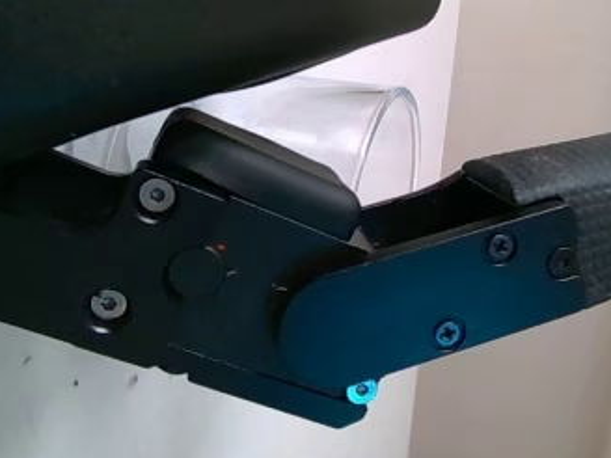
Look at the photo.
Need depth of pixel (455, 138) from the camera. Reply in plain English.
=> From the lens, pixel (455, 138) is about 66.5 centimeters away.
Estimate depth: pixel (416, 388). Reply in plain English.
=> The camera's distance to pixel (416, 388) comes out to 77.7 centimeters.
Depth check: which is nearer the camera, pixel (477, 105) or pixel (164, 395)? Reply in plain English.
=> Comparing pixel (477, 105) and pixel (164, 395), the smaller distance from the camera belongs to pixel (164, 395).
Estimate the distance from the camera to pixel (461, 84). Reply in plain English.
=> Pixel (461, 84) lies at roughly 64.5 centimeters from the camera.
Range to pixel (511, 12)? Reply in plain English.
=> The z-distance from the camera to pixel (511, 12) is 60.7 centimeters.
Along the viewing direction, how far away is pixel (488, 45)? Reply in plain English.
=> Judging by eye, pixel (488, 45) is 62.3 centimeters from the camera.
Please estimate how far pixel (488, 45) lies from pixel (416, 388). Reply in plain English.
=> Taking depth into account, pixel (488, 45) and pixel (416, 388) are 36.5 centimeters apart.
